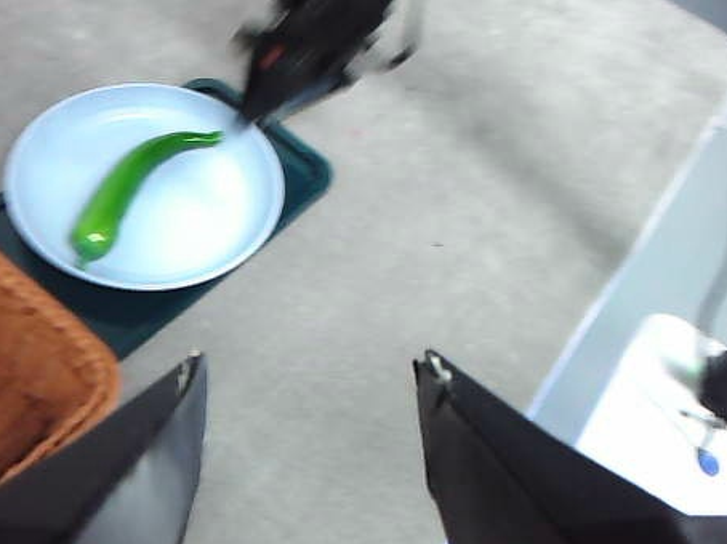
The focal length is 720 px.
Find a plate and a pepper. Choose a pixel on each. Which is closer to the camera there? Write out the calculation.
Plate: at (204, 212), depth ≈ 56.7 cm
Pepper: at (95, 236), depth ≈ 50.6 cm
Compare the depths: 50.6 < 56.7
Closer: pepper
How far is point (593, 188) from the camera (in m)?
0.661
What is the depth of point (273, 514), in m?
0.443
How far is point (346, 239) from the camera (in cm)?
57.8
